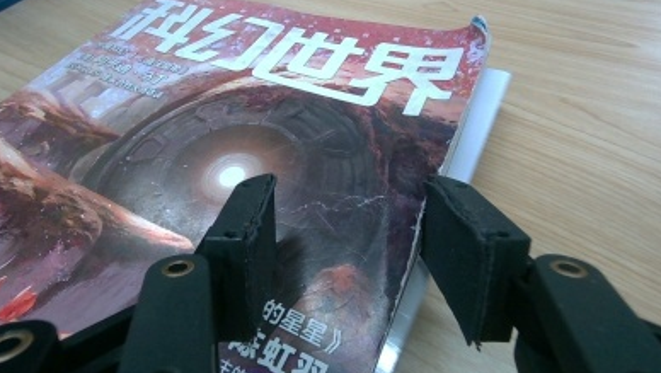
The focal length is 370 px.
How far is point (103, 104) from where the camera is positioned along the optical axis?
15.2cm

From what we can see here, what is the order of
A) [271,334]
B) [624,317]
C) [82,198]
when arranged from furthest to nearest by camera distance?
[82,198]
[271,334]
[624,317]

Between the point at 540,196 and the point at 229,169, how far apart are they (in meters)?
0.118

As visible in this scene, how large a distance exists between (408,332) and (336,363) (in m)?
0.045

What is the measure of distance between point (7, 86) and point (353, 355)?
0.250 m

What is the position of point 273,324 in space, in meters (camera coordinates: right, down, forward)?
(-0.013, 0.032, 0.085)

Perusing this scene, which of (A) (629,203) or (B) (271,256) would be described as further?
(A) (629,203)

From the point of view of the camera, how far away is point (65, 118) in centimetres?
14.4

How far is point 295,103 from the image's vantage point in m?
0.142

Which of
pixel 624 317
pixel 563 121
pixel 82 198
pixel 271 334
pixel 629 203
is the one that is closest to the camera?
pixel 624 317

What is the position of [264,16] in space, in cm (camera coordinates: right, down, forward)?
(-3.3, -8.6, 18.4)

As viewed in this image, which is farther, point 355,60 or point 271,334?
point 355,60

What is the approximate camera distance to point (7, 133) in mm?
138

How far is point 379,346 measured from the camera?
8.1 cm

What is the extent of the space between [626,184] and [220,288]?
0.515ft

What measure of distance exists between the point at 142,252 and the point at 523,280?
8.9 centimetres

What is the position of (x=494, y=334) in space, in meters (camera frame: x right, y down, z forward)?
(0.033, 0.029, 0.074)

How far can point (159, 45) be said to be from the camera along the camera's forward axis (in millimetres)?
175

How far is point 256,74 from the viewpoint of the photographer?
0.158 metres

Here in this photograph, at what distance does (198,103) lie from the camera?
14.7 centimetres

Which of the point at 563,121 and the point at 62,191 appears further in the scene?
the point at 563,121

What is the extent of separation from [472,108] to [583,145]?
49 millimetres

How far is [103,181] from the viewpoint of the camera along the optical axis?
4.54 inches
